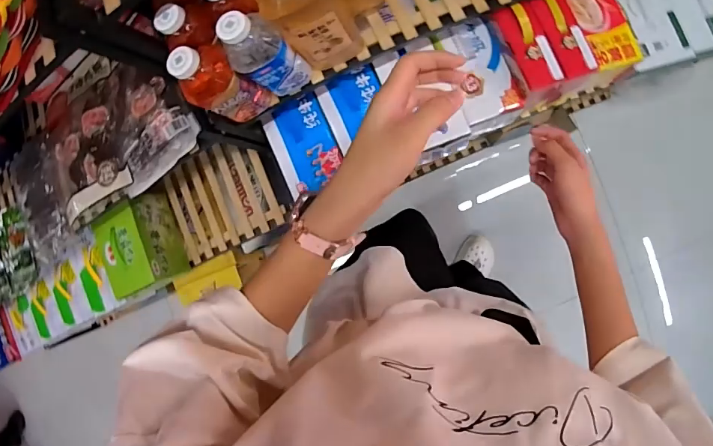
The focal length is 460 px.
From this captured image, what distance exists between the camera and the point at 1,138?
0.765 meters

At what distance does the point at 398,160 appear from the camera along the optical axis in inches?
12.13

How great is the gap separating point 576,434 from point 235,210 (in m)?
0.983

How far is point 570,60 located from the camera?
0.687 metres

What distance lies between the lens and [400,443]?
0.225 metres

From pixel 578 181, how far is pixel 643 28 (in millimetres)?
604

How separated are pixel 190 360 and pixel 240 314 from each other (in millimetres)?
58

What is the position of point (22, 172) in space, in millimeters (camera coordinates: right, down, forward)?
(-774, -143, 852)

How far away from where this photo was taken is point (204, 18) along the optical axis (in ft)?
1.852

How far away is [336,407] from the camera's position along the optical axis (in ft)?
0.821

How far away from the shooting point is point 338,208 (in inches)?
12.81

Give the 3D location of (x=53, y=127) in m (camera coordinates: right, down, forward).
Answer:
(-0.636, -0.219, 0.799)

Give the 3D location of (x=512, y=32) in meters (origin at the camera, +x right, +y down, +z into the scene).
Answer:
(0.256, -0.330, 0.702)

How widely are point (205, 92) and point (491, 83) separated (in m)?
0.494

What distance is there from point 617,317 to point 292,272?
334 millimetres

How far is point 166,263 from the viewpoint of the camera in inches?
40.46

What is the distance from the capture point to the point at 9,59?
1.321ft
